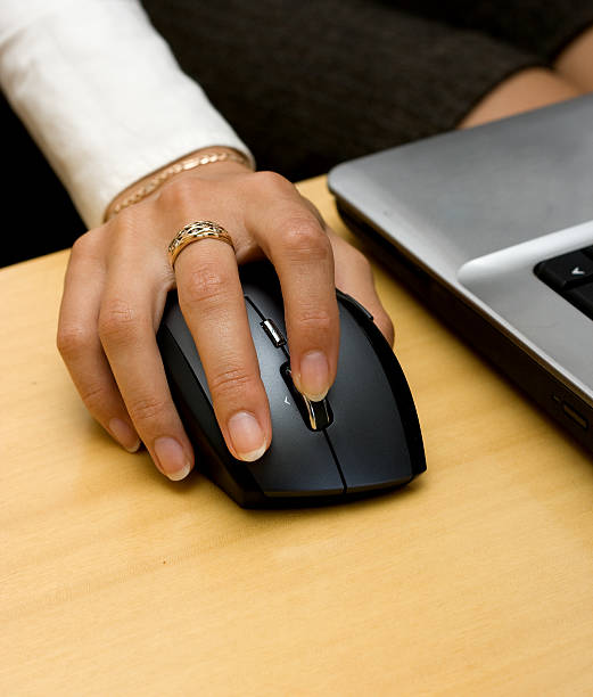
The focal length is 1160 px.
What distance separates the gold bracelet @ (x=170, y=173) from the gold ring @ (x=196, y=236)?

About 4.2 inches.

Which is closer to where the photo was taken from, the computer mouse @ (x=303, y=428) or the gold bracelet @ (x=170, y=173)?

Going with the computer mouse.

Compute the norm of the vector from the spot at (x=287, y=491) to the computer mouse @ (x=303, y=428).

0.8 inches or so.

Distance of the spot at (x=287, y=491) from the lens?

Somewhere near 13.2 inches.

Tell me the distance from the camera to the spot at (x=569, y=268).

Roughly 14.3 inches.

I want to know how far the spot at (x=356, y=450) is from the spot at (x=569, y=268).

Just about 3.6 inches.

